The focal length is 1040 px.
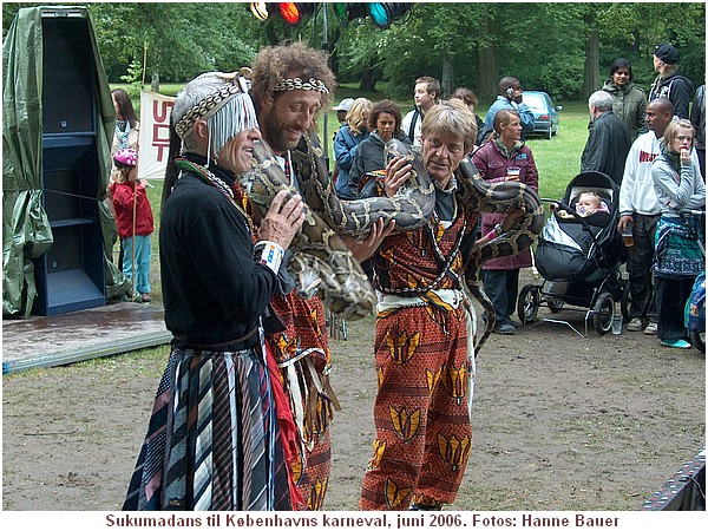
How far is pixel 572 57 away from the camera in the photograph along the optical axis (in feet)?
115

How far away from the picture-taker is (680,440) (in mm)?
6387

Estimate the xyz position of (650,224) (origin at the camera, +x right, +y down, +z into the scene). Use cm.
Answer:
(260, -36, 910)

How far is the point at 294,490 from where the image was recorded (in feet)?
12.1

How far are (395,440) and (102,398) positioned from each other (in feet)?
10.6

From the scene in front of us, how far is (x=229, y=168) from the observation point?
3.35 meters

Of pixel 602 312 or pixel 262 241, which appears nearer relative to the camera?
pixel 262 241

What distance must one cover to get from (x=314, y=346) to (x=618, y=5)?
20.4m

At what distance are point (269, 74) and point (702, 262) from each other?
18.4 ft

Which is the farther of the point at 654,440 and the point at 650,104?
the point at 650,104

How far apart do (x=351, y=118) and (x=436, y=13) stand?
21048 mm

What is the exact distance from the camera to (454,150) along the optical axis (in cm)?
454

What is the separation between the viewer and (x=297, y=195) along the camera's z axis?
3.53 metres

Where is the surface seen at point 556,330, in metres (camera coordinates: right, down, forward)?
(1.84, 0.59, 9.42)

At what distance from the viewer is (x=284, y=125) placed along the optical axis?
3.90m

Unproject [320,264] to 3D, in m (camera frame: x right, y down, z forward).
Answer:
(-0.12, 0.00, 3.80)

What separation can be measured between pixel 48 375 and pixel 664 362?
4787 millimetres

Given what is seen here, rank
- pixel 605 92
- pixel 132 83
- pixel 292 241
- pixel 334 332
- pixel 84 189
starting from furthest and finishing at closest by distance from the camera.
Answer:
1. pixel 132 83
2. pixel 605 92
3. pixel 84 189
4. pixel 334 332
5. pixel 292 241

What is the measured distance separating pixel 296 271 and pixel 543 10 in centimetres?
2752

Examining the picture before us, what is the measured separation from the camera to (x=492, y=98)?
3312 centimetres

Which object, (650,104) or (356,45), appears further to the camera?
(356,45)

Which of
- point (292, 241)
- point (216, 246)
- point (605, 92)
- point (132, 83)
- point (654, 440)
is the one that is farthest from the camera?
point (132, 83)

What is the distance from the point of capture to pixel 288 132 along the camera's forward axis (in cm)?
391
